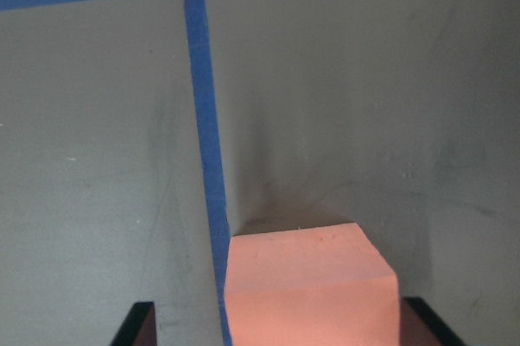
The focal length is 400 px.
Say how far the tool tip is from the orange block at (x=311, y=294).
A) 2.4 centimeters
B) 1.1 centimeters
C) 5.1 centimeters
A)
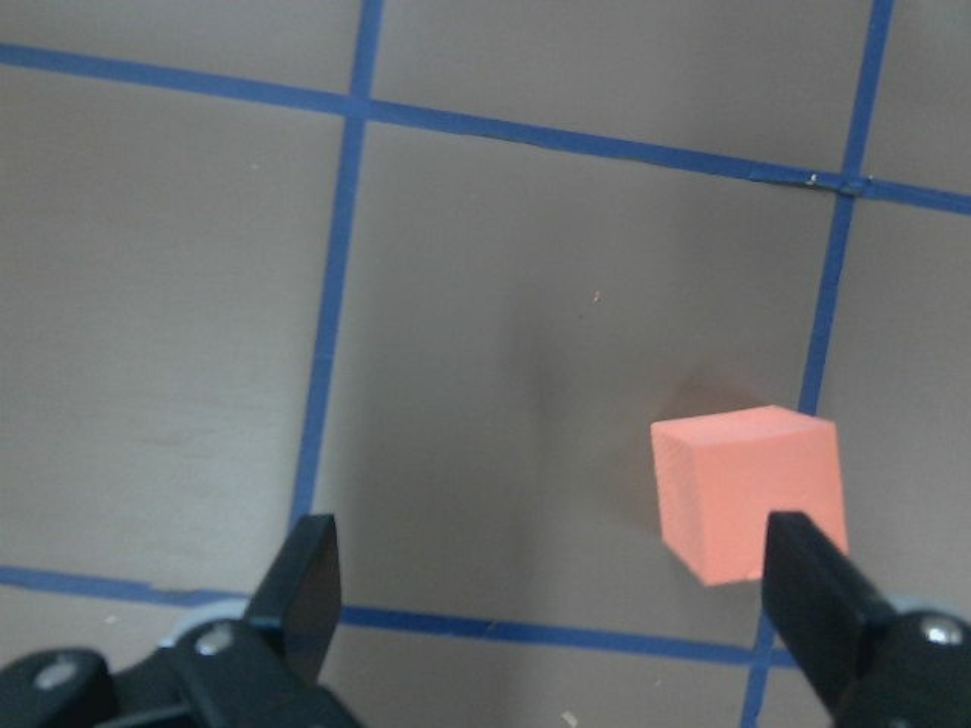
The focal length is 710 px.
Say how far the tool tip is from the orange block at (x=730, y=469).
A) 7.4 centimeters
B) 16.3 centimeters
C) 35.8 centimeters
B)
